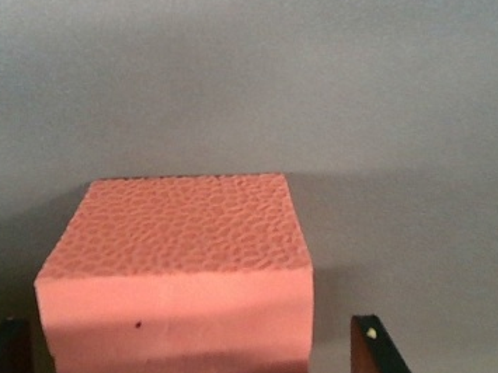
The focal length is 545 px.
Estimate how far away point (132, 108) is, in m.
0.163
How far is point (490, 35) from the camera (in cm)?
15.9
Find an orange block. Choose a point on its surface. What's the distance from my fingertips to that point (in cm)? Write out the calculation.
Where the fingertips would meet: pixel (193, 324), depth ≈ 16.4 cm
Orange block: pixel (177, 335), depth ≈ 11.6 cm
Forward = object depth - fingertip depth = 11.6 - 16.4 = -4.8 cm
Right of the fingertips ≈ 0.0 cm
Down from the fingertips ≈ -1.5 cm
Distance = √(forward² + right² + down²) = √((-4.8)² + 0.0² + (-1.5)²) = 5.0 cm
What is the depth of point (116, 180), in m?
0.168
